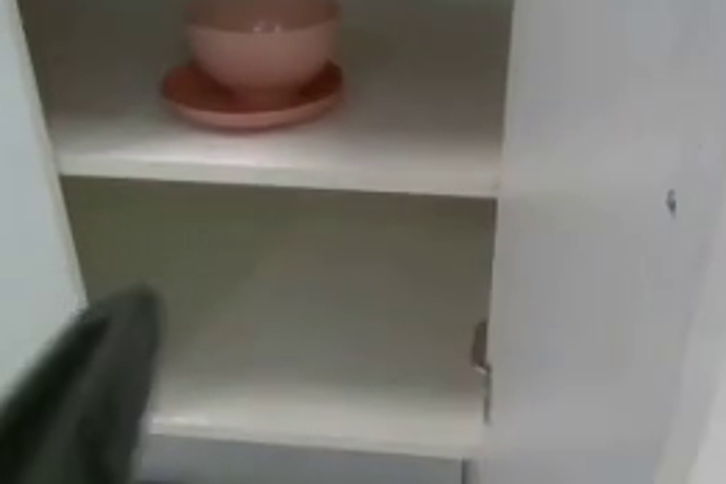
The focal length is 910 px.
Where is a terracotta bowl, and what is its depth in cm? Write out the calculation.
Location: (260, 31)
Opposite edges: (190, 48), (332, 48)
Apparent size = 332 - 190 = 142 px
Physical size: about 12.2 cm
Distance from the camera = focal length * physical size / apparent size = 910 * 12.2 / 142 = 78.2 cm
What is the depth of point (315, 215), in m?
1.119
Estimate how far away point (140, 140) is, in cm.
76.3
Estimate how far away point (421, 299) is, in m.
1.012
